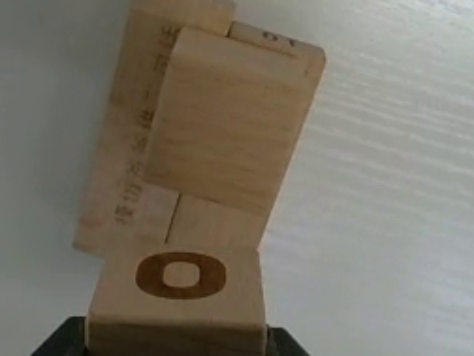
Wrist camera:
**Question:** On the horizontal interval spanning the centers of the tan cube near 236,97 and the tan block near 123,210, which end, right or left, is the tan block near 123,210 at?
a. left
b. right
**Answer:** a.

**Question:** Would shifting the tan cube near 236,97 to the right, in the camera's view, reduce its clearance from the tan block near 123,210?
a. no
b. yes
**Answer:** a.

